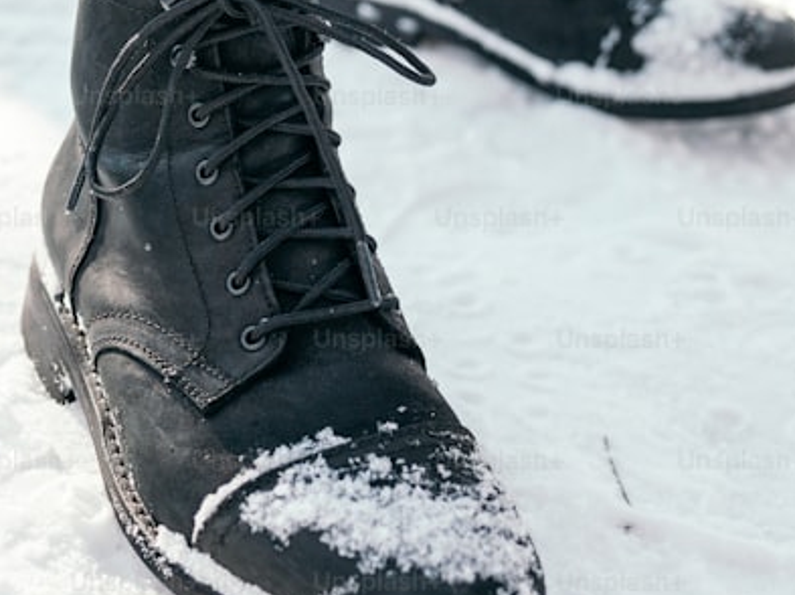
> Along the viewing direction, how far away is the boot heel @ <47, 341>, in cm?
Depth: 115.2cm.
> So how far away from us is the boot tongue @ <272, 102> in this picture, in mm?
Estimated at 1090mm.
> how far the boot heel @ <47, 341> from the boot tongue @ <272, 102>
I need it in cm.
Just about 16.1cm.
